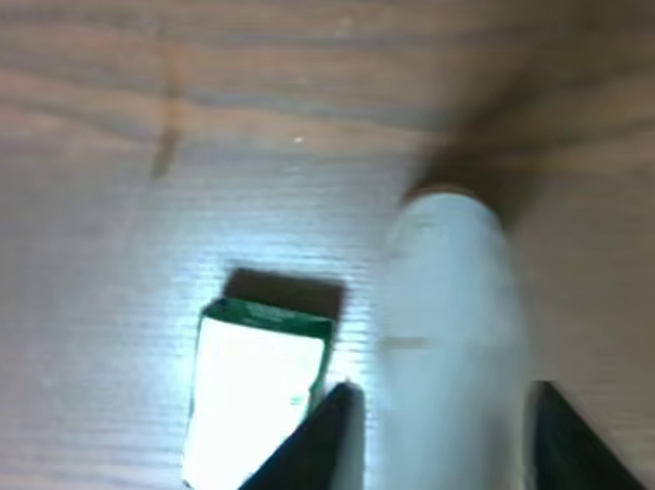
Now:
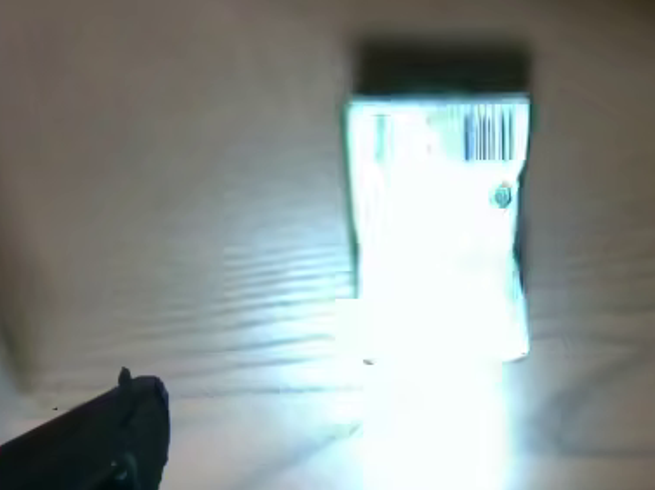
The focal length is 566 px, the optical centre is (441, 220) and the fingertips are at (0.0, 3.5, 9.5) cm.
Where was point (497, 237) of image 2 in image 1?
[288, 423]
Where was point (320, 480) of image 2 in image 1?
out of view
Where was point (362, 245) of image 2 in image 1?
[194, 406]
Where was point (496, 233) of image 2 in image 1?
[288, 420]
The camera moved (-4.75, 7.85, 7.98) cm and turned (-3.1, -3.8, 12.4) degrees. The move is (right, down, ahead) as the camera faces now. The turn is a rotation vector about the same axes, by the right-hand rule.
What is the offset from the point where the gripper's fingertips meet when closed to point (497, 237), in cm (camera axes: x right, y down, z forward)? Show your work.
In image 1: (288, 423)
Lens distortion: small
Without the rotation = (288, 423) rotated by (3.1, 3.8, -12.4) degrees = (372, 410)
Parallax in y = 410 - 237 = 173 px
Pixels from centre = 410 - 220 = 190 px
Depth = (focal length · move down - pixels from centre · move ahead) / parallax = (566 · 7.85 - 190 · 7.98) / 173 = (4443.1 - 1516.2) / 173 = 2926.9 / 173 = 16.9 cm
Right of the camera = (x - centre x) · depth / focal length = (497 - 441) · 16.9 / 566 = 1.7 cm
Down from the camera = (y - centre y) · depth / focal length = (237 - 220) · 16.9 / 566 = 0.5 cm
Offset = (right, down, depth) - fingertips = (1.7, 0.5, 16.9) - (0.0, 3.5, 9.5) = (1.7, -3.0, 7.4) cm
Would closing now pinch that exact spot? no
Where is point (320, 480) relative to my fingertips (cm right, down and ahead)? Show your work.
In image 1: out of view, so can't triangulate
Depth by eye ≈ 23.4 cm
Right of the camera ≈ -5.0 cm
Down from the camera ≈ 10.9 cm
Offset = (right, down, depth) - fingertips = (-5.0, 10.9, 23.4) - (0.0, 3.5, 9.5) = (-5.0, 7.4, 13.9) cm
Would closing now pinch that exact spot? no
